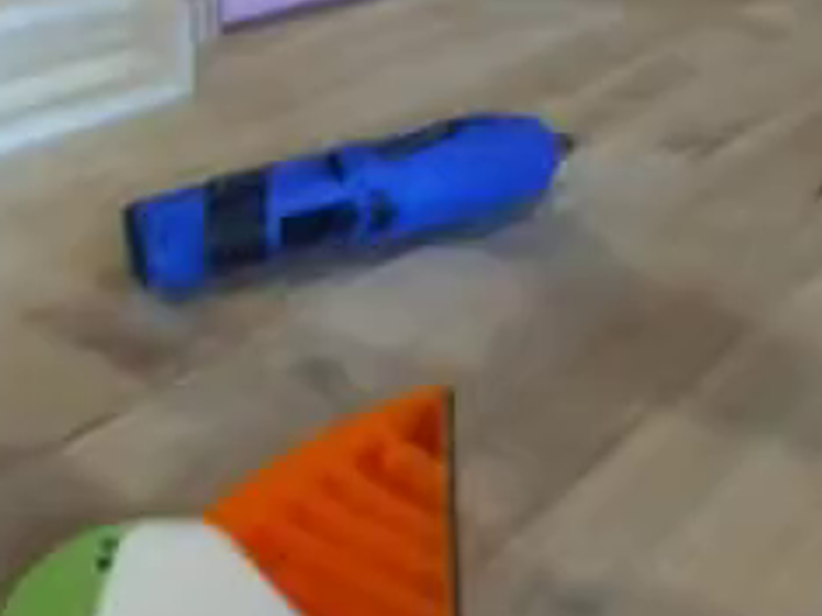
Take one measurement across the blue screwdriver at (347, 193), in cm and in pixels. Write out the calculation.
Real size ≈ 4.2 cm
Edges: (336, 147), (359, 245)
Size in pixels = √((359 - 336)² + (245 - 147)²) = 101 px
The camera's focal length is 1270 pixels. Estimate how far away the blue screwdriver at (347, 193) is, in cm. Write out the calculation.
Distance = focal length · real size / size in pixels = 1270 · 4.2 / 101 = 52.8 cm
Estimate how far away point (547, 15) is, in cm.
80.2
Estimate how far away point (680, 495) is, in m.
0.445
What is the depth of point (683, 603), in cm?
40.4
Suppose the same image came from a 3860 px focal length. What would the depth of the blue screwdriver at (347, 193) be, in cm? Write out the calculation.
Distance = focal length · real size / size in pixels = 3860 · 4.2 / 101 = 160.5 cm
